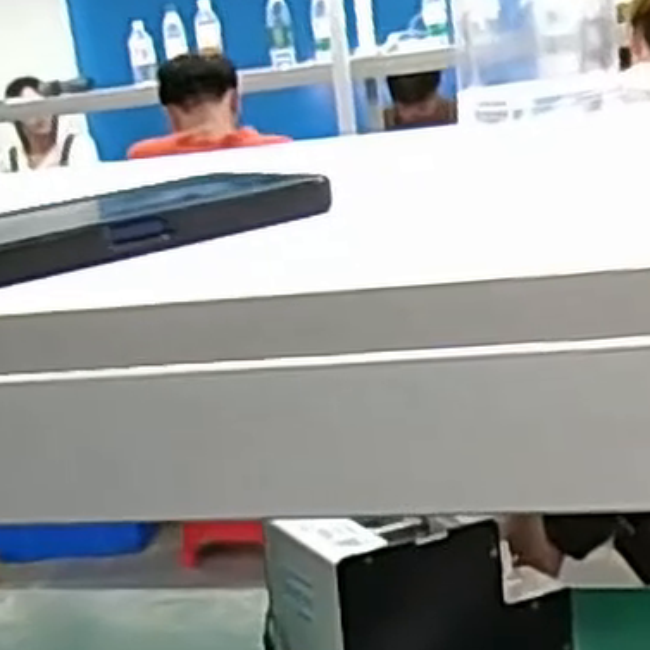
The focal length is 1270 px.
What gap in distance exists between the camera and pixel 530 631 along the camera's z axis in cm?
86.6

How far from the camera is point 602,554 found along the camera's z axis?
124.1 centimetres

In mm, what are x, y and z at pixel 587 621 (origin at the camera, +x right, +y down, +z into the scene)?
(199, 225, 971)

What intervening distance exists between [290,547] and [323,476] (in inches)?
3.44

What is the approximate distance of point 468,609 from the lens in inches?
33.22

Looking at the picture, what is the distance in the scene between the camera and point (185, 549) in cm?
269.6

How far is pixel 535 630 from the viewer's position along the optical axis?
867mm

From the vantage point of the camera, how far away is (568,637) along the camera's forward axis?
34.43 inches

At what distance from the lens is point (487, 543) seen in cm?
84.1

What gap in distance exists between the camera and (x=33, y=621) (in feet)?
3.506

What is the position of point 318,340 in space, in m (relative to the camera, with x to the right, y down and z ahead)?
(-0.002, 0.004, 0.289)

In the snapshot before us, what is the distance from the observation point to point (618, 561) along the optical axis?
1239 millimetres

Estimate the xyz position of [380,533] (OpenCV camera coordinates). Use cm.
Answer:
(3.6, 13.6, 83.1)
